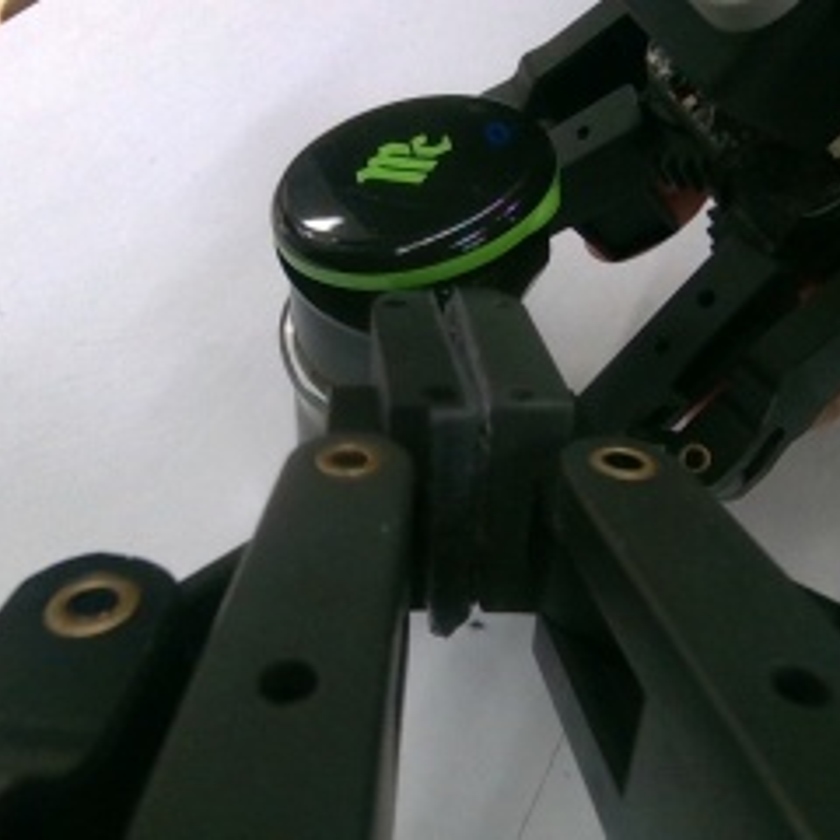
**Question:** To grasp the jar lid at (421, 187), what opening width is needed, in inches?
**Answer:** around 1.6 in

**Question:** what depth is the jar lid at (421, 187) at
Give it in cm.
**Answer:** around 11.0 cm

